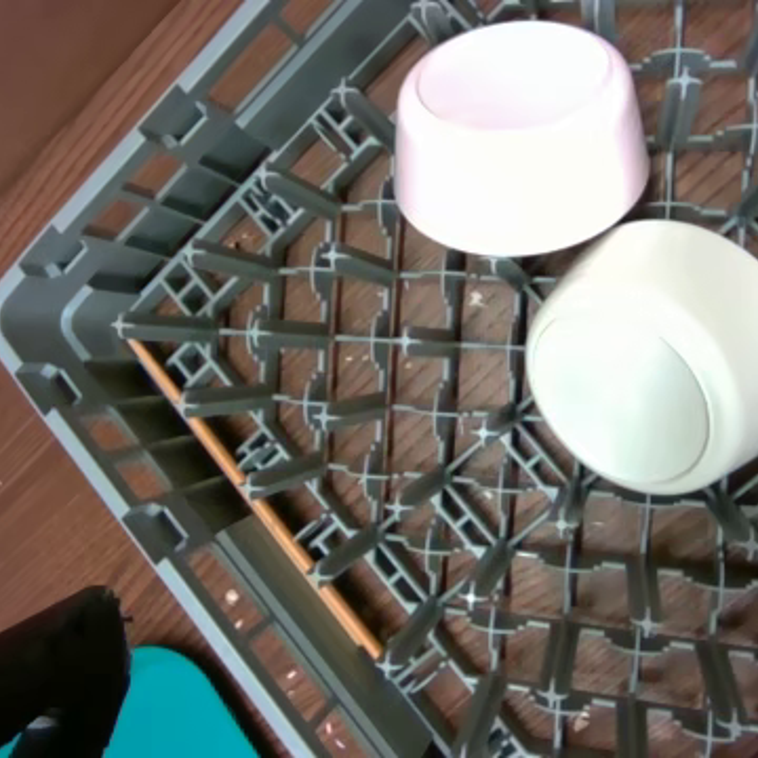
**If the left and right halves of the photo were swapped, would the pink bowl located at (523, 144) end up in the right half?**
no

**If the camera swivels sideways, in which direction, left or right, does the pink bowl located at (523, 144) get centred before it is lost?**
right

